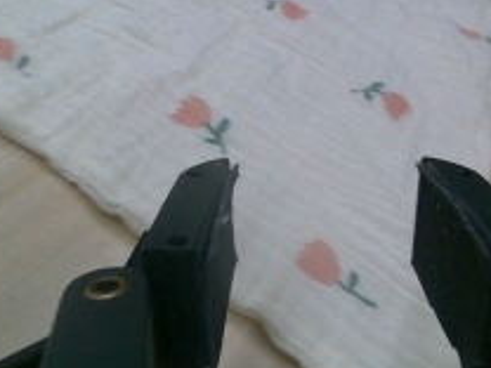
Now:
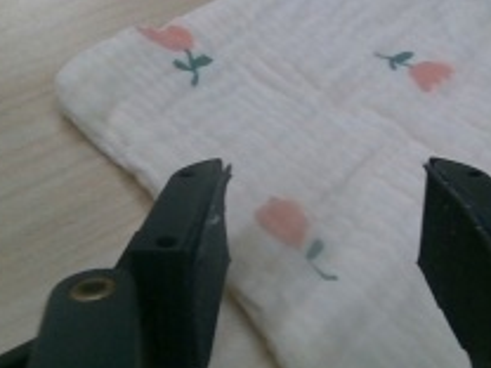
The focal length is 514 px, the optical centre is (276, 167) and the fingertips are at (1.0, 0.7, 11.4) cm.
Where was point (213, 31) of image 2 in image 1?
out of view
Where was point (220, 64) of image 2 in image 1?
out of view
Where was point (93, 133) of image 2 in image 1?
out of view
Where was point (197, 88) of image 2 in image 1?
out of view
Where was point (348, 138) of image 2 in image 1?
[61, 7]
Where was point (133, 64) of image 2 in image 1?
out of view
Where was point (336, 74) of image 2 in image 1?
out of view
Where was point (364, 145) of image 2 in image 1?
[73, 10]
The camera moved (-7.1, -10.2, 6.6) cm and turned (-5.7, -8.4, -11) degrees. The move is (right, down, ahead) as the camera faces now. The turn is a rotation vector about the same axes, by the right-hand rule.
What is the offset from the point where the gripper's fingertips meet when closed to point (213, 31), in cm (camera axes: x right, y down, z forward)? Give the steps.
Match in image 1: out of view, so can't triangulate
Estimated depth ≈ 18.5 cm
Right of the camera = (x - centre x) × depth / focal length = (213 - 276) × 18.5 / 514 = -2.3 cm
Down from the camera = (y - centre y) × depth / focal length = (31 - 167) × 18.5 / 514 = -4.9 cm
Offset = (right, down, depth) - fingertips = (-2.3, -4.9, 18.5) - (1.0, 0.7, 11.4) = (-3.3, -5.6, 7.1) cm
Is that point where the fingertips would close? no
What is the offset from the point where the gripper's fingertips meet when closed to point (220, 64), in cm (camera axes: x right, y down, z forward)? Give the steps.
Match in image 1: out of view, so can't triangulate
Estimated depth ≈ 17.7 cm
Right of the camera = (x - centre x) × depth / focal length = (220 - 276) × 17.7 / 514 = -1.9 cm
Down from the camera = (y - centre y) × depth / focal length = (64 - 167) × 17.7 / 514 = -3.5 cm
Offset = (right, down, depth) - fingertips = (-1.9, -3.5, 17.7) - (1.0, 0.7, 11.4) = (-2.9, -4.2, 6.3) cm
Is that point where the fingertips would close? no
